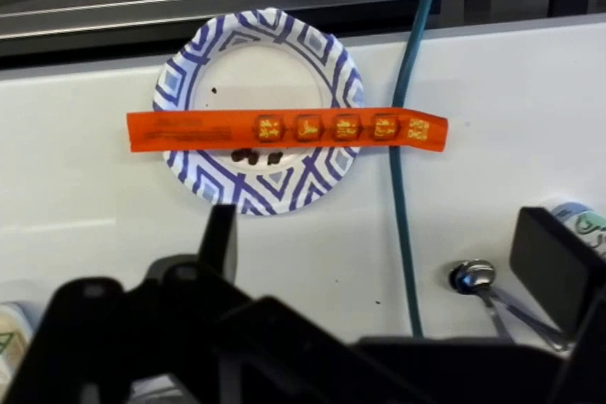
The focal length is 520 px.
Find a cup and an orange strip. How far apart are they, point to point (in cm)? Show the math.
Cup: at (602, 232), depth ≈ 38.0 cm
Orange strip: at (287, 129), depth ≈ 36.3 cm
Difference across the image ≈ 24.5 cm
Depth difference = 38.0 - 36.3 = 1.7 cm
Straight-line distance = √(difference across the image² + depth difference²) = √(24.5² + 1.7²) = 24.6 cm
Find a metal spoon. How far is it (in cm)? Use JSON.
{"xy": [475, 276], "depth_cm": 44.7}
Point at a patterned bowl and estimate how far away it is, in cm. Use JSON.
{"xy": [259, 187], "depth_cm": 40.1}
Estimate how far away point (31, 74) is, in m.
0.390
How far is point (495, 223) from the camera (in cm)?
44.3
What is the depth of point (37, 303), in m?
0.465
